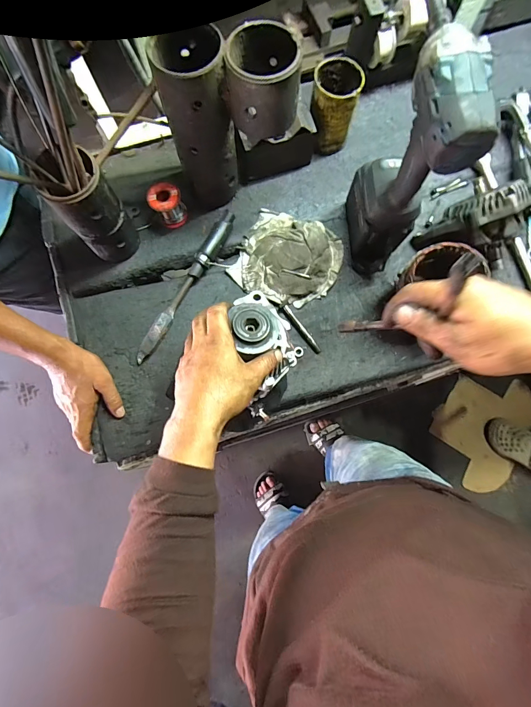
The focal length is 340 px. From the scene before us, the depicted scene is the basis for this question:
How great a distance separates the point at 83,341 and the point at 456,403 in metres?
1.251

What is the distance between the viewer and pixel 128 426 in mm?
525

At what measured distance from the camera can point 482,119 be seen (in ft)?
0.962

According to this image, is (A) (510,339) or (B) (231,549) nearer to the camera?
(A) (510,339)

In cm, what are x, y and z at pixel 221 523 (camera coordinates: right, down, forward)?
(-15.3, 58.6, 118.0)

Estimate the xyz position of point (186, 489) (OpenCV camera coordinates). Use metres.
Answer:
(-0.074, 0.127, 0.319)

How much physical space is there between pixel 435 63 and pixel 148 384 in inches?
20.68

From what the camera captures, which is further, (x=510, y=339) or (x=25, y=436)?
(x=25, y=436)

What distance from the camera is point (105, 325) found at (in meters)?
0.554

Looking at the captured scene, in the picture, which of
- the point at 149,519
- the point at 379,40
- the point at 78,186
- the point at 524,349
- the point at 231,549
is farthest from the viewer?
the point at 231,549

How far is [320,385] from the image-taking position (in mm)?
546

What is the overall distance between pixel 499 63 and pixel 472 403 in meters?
0.999

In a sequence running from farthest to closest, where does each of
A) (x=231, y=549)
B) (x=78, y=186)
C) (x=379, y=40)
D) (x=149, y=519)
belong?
(x=231, y=549)
(x=379, y=40)
(x=78, y=186)
(x=149, y=519)

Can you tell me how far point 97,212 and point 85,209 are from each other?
0.016 meters

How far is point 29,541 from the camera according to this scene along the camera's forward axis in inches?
45.92

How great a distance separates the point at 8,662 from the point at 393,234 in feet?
5.075

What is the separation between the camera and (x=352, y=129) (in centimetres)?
60.5

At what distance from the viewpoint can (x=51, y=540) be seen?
1188 millimetres

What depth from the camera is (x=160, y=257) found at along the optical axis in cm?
58.1

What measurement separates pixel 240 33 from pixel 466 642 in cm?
58.3

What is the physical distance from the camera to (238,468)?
1.215m

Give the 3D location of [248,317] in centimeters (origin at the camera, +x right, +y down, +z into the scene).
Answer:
(-2.0, -4.3, 41.0)

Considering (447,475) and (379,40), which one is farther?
(447,475)
